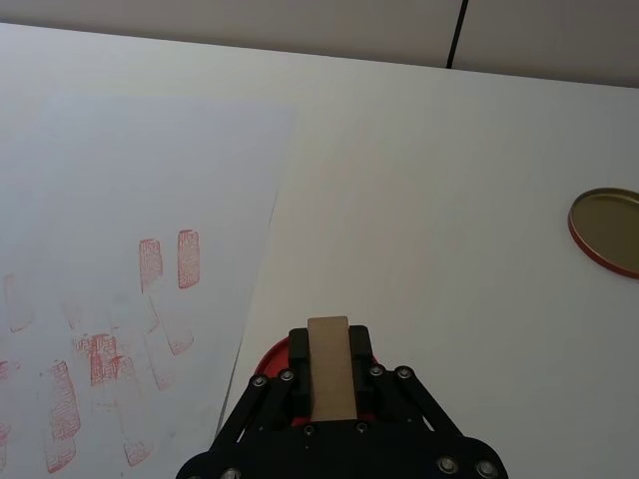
**Say the depth of the round brass-coloured lid seen at column 606, row 230. (in centimetres)**
26.8 cm

**Say the depth of the stamp seen at column 329, row 368. (in centimetres)**
15.1 cm

**Say the depth of pixel column 194, row 326. (in centimetres)**
24.7 cm

**Say the depth of pixel column 253, row 254. (in centimetres)**
27.3 cm

**Say the depth of pixel column 419, row 459. (in centimetres)**
9.8 cm

